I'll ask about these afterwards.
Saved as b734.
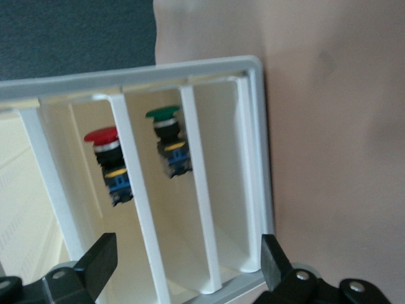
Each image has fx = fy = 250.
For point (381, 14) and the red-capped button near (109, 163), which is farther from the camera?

The red-capped button near (109, 163)

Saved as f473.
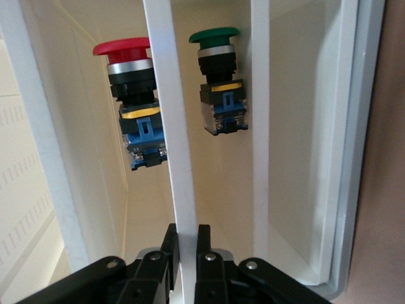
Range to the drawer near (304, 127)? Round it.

23 cm

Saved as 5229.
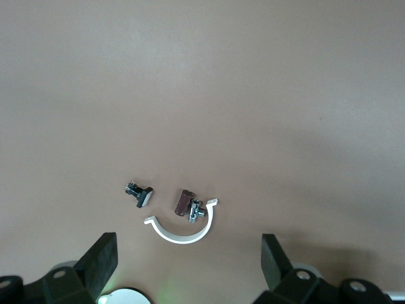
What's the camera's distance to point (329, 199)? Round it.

59 cm

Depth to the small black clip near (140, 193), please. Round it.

62 cm

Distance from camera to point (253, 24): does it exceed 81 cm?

Nope

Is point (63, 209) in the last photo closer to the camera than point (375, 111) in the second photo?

Nope

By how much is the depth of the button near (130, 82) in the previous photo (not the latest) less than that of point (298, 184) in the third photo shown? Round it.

43 cm

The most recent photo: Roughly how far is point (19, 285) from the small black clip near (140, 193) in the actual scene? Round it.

53 cm

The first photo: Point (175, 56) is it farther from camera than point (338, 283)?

Yep

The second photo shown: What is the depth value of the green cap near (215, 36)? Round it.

18 cm

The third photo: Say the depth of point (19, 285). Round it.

10 cm

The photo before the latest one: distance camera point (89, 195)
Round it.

19 cm

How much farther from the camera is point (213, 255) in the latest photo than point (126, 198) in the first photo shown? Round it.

40 cm

